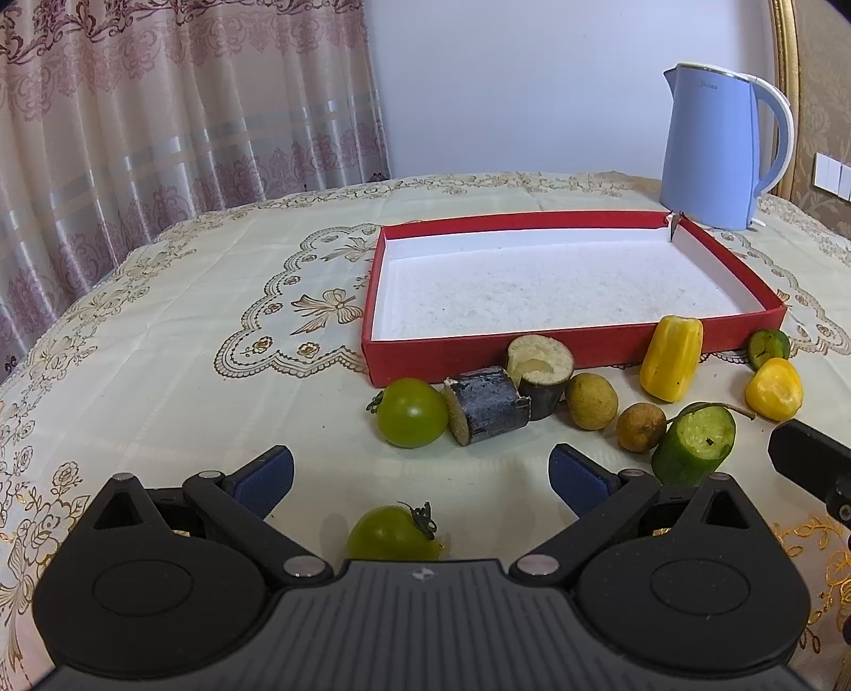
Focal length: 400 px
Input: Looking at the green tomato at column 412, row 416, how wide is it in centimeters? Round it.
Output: 3 centimeters
